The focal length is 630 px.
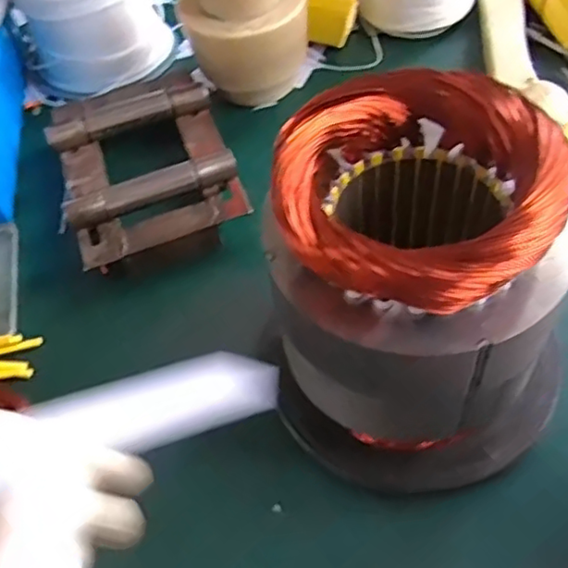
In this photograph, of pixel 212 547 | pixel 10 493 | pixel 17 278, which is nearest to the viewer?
pixel 10 493

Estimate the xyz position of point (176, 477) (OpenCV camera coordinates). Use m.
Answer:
(-0.065, 0.118, 0.382)

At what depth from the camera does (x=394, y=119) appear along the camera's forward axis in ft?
1.067

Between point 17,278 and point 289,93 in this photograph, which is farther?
point 289,93

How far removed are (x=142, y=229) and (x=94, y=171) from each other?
8.9 centimetres

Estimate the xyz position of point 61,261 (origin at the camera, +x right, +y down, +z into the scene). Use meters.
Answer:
(-0.179, -0.018, 0.518)

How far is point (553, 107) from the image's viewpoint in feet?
1.666

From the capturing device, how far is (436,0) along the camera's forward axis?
2.004 feet

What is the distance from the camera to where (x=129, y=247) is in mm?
484

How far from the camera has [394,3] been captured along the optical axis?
0.623 meters

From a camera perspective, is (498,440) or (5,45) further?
(5,45)

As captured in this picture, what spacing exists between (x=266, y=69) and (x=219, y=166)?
12.6 centimetres

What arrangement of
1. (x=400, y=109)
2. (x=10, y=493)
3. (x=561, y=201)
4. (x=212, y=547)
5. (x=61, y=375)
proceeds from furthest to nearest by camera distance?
(x=61, y=375)
(x=212, y=547)
(x=400, y=109)
(x=561, y=201)
(x=10, y=493)

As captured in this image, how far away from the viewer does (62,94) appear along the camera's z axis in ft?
2.163

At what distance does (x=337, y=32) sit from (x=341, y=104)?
353 mm

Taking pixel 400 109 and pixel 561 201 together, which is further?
pixel 400 109

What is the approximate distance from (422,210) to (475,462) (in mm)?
156

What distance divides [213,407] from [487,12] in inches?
21.11

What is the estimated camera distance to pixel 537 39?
60.9cm

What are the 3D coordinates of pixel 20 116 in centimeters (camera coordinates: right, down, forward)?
(-25.3, -16.2, 62.6)

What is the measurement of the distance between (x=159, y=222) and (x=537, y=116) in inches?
11.79

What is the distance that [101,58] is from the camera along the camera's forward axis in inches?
25.18

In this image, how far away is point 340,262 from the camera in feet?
0.839
